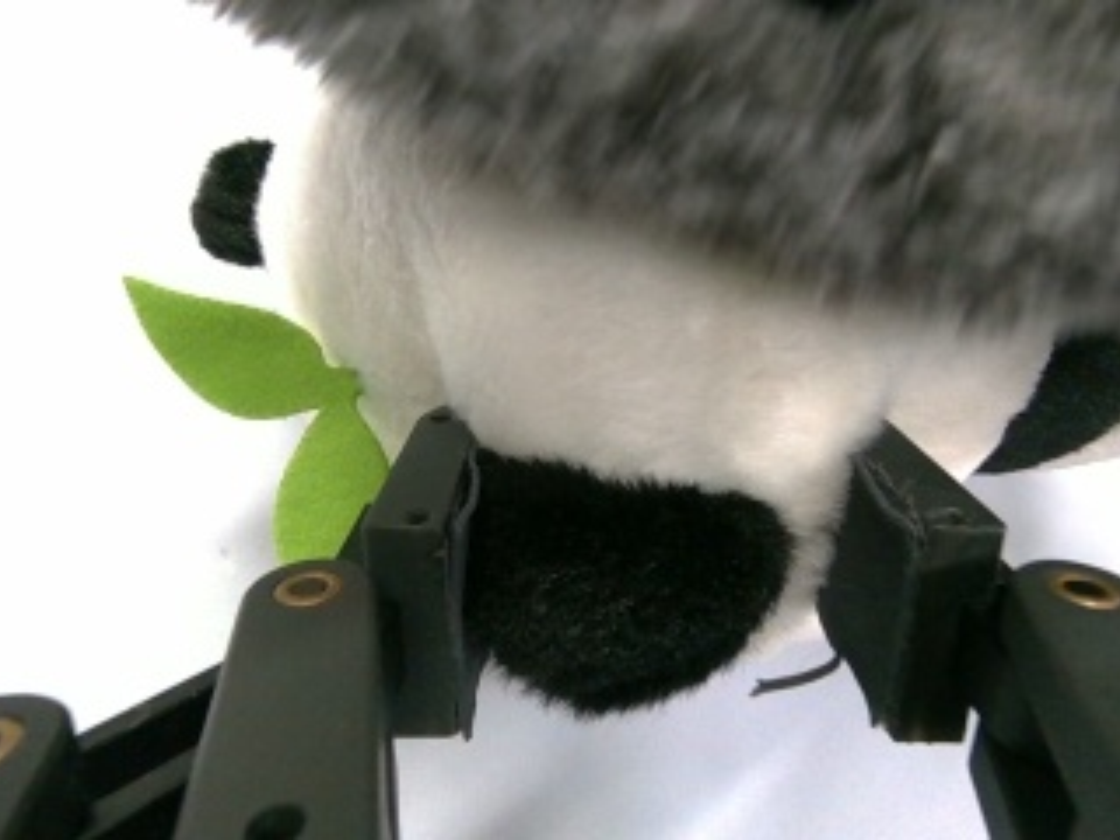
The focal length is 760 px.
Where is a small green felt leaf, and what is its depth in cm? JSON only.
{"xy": [239, 351], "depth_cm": 10.6}
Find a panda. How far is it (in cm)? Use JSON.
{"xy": [670, 393], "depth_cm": 10.4}
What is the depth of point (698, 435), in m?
0.106
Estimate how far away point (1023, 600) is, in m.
0.067
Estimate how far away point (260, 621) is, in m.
0.066
